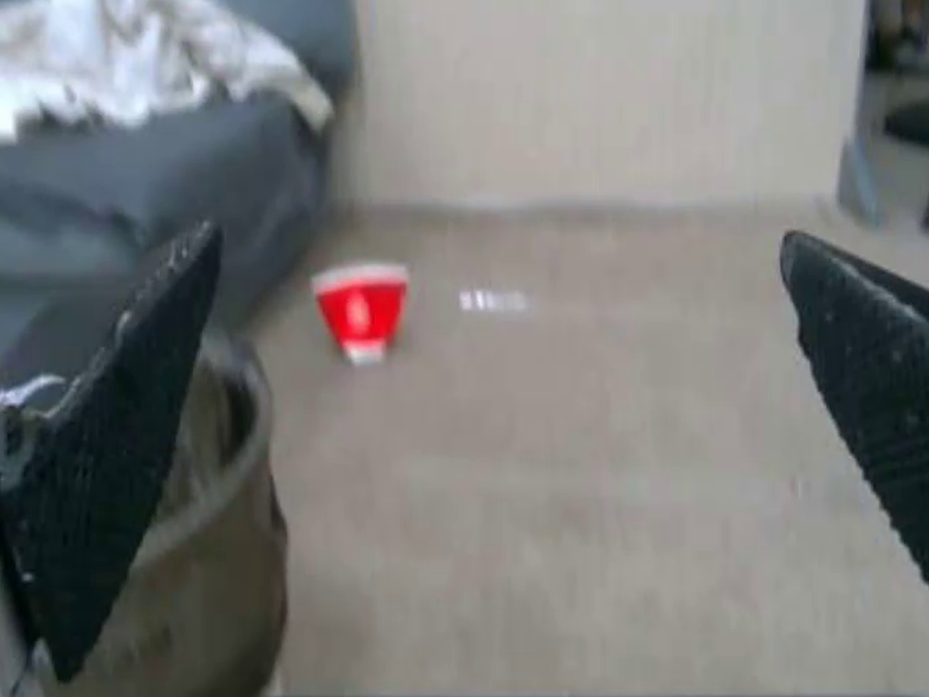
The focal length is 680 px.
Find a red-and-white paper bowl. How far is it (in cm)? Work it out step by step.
Position in the image: (358, 297)
Edges: (325, 320), (401, 306)
Span in pixels = √((401 − 325)² + (320 − 306)²) = 77 px
Actual span ≈ 12.3 cm
Distance = focal length × actual span ÷ span in pixels = 680 × 12.3 ÷ 77 = 108.6 cm
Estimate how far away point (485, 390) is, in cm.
101.2
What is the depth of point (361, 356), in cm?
109.7
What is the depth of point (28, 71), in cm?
121.2
